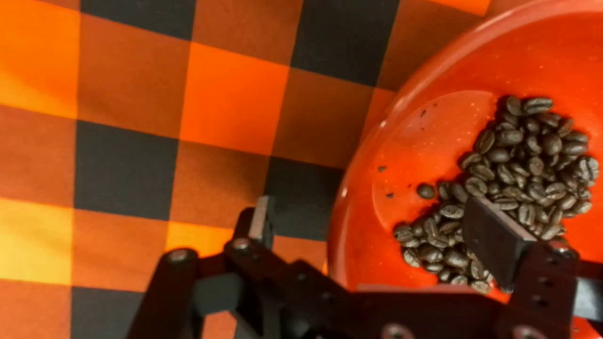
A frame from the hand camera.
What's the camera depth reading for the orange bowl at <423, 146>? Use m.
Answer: 0.165 m.
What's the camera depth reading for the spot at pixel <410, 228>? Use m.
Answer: 0.177 m.
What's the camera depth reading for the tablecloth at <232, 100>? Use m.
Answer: 0.147 m.
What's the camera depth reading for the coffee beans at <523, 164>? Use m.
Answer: 0.161 m.
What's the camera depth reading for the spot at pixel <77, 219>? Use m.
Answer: 0.154 m.
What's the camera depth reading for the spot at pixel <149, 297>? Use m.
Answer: 0.087 m.
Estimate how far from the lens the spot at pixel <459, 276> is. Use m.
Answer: The camera is 0.180 m from the spot at pixel <459, 276>.
